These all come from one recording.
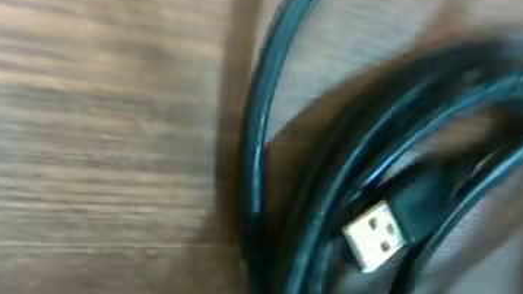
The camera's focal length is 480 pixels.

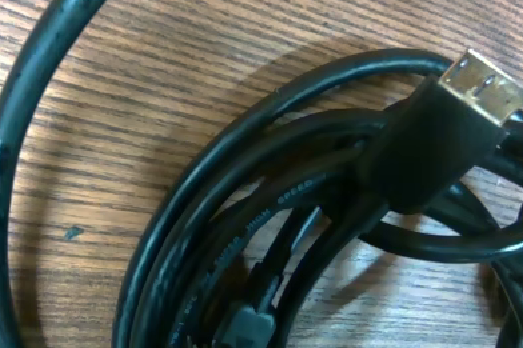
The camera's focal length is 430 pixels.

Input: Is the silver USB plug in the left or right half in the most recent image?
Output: Right.
